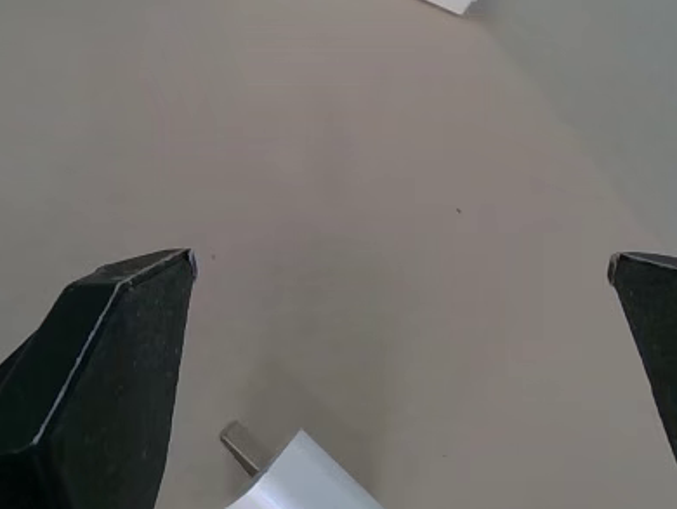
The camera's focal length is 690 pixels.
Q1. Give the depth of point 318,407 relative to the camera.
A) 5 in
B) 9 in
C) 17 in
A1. B)

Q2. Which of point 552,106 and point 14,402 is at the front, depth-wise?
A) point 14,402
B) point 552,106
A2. A)

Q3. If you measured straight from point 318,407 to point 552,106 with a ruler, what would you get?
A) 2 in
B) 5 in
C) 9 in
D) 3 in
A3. C)

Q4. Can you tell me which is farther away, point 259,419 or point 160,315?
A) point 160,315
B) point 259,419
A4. B)

